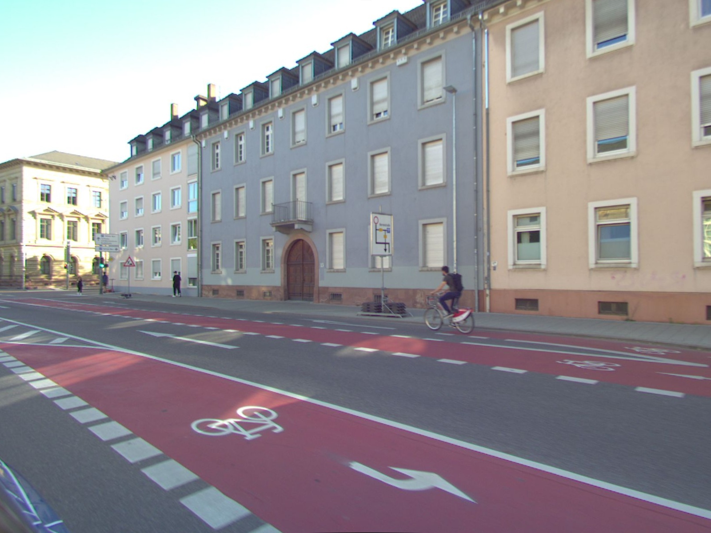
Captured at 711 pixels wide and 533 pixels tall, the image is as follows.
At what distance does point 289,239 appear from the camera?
2498 cm

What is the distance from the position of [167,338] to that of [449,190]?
1203 centimetres

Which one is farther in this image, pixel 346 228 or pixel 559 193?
pixel 346 228

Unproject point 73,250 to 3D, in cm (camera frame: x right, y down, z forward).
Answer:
(-3930, -222, 6298)

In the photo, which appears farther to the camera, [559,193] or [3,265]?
[3,265]

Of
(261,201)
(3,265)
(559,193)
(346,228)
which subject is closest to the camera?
(559,193)

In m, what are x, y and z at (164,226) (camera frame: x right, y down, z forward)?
(-15.06, -3.08, 35.47)

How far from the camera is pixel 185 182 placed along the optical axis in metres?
33.4

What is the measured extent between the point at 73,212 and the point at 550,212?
66502 mm

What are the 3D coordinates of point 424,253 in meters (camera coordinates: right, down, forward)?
(2.95, -0.54, 18.87)

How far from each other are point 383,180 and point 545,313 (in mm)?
9244

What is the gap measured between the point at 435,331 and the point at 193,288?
24.3m

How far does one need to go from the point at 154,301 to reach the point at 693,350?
2857 cm

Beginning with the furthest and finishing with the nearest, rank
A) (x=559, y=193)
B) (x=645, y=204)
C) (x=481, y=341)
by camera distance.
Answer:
(x=559, y=193), (x=645, y=204), (x=481, y=341)

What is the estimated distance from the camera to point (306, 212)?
2391cm

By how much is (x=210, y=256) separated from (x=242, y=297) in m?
4.77

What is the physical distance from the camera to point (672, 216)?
1277 centimetres

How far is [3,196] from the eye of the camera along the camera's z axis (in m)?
62.7

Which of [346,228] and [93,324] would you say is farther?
[346,228]

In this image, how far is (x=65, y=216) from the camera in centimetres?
6223

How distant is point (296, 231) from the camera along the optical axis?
24533 millimetres

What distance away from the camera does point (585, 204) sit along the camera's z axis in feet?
47.3

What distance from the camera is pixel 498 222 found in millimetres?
16552
